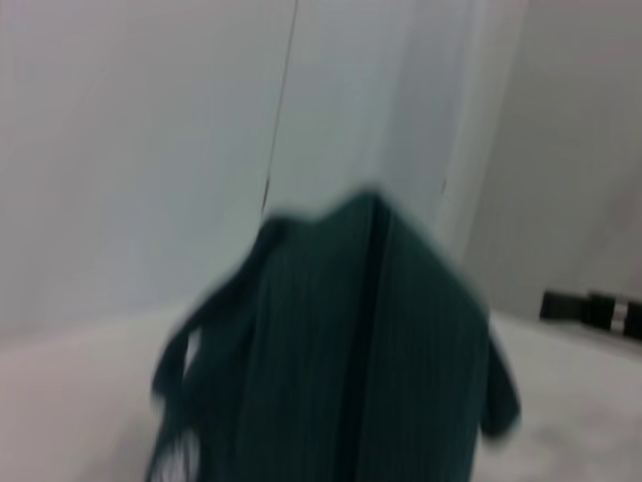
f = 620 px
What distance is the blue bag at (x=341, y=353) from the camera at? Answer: 0.224 m.
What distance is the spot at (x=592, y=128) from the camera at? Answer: 1.430 m.
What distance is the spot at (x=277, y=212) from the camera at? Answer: 0.810 m.
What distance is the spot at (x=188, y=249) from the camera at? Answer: 0.679 m.
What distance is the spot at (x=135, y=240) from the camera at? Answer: 0.604 m.
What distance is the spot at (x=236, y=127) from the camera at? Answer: 0.679 m.
